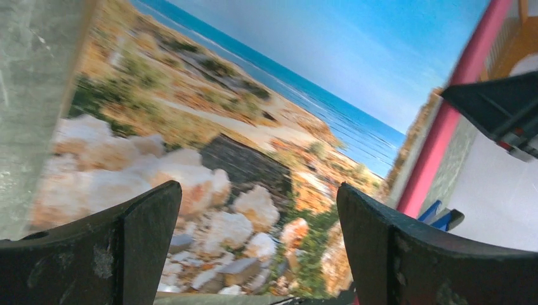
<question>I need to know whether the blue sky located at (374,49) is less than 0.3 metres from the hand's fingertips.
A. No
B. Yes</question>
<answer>B.</answer>
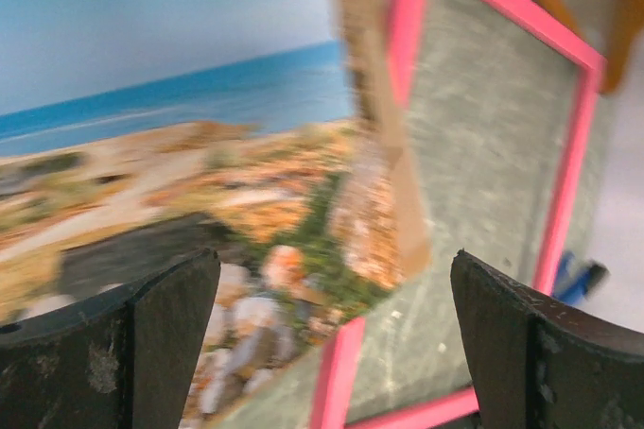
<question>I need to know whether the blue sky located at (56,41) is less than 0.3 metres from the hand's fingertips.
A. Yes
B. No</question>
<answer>A.</answer>
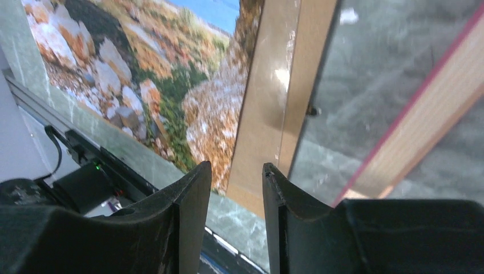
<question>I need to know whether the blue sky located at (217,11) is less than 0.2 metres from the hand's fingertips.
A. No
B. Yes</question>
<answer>B.</answer>
